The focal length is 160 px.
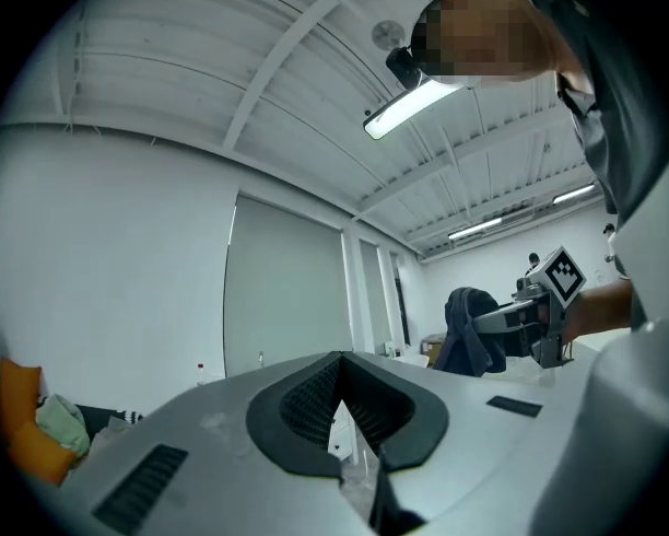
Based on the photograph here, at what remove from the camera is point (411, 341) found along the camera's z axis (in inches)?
123.56

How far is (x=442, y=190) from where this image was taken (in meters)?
2.101

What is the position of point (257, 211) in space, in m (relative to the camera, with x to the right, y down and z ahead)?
(-0.814, -0.597, 1.610)

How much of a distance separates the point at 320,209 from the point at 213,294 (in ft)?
5.334

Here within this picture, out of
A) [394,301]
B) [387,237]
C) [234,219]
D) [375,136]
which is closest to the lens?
[375,136]

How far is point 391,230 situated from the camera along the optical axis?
3.010 metres

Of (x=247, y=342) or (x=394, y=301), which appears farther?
(x=394, y=301)

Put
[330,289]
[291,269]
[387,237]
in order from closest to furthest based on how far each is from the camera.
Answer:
[291,269], [330,289], [387,237]

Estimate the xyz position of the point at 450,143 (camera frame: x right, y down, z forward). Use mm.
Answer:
(1127, -1217, 1181)

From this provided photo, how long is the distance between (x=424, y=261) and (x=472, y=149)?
9.901ft

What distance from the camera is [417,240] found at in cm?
321.2

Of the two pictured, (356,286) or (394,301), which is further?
(394,301)

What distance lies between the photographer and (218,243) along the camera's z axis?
3.735 feet

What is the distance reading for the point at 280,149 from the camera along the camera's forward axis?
1406 mm

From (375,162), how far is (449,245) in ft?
10.191

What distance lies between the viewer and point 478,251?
3.068 meters

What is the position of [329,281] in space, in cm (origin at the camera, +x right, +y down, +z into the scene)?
(-6.2, 17.2, 205.5)

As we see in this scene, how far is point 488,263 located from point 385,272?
8.153ft

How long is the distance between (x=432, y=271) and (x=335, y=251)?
290.0 cm

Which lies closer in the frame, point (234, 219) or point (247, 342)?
point (247, 342)

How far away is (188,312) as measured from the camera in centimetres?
86.4

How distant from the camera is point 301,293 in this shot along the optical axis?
1723mm

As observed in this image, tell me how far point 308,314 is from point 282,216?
115.3 cm
